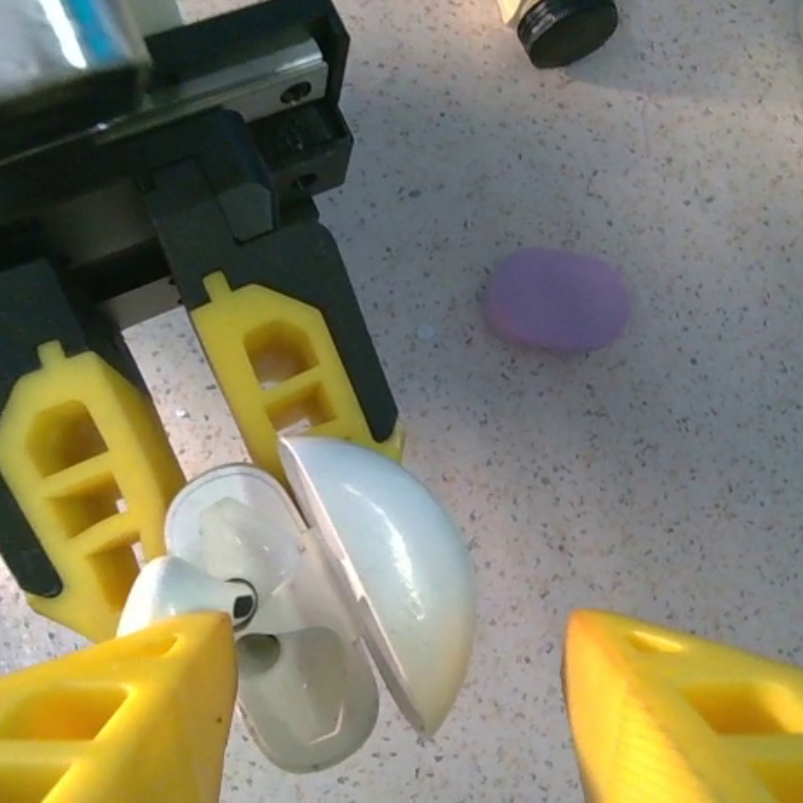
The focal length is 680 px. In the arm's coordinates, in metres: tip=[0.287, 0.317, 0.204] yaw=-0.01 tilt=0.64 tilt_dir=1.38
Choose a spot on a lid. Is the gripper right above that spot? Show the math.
Lid: at (572, 19)
Spot straight below the gripper: (398, 645)
Gap right in the image ≈ 0.097 m
Gap up in the image ≈ 0.224 m
Image right, in the arm's axes = (cos(yaw), sin(yaw)) = (cos(-0.01), sin(-0.01)) = (1.000, -0.010)
Image up, in the arm's axes = (-sin(yaw), cos(yaw)) = (0.010, 1.000)
Move = gap right × image right + gap up × image up = 0.097 × (1.000, -0.010) + 0.224 × (0.010, 1.000) = (0.099, 0.223) m
New position = tip + move = (0.287, 0.317) + (0.099, 0.223) = (0.386, 0.540) m
Distance to move = √(0.099² + 0.223²) = 0.244 m
Lined up (within 0.02 m)? 0.244 ≥ 0.02, so no
